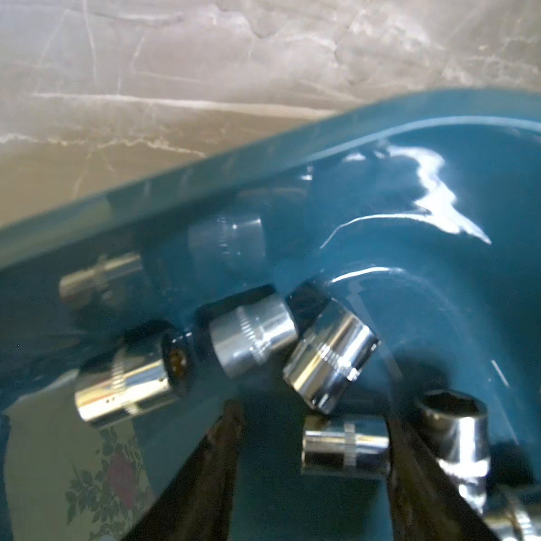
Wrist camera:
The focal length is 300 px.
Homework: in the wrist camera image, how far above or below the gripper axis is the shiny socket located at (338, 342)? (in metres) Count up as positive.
0.030

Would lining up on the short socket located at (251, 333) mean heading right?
no

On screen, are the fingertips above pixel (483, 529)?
yes

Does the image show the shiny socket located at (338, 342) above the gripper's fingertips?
yes

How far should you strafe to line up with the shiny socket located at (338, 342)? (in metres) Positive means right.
0.009

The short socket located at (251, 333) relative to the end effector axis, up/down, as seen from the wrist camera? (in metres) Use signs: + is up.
0.033

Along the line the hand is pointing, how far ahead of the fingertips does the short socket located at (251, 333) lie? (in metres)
0.005

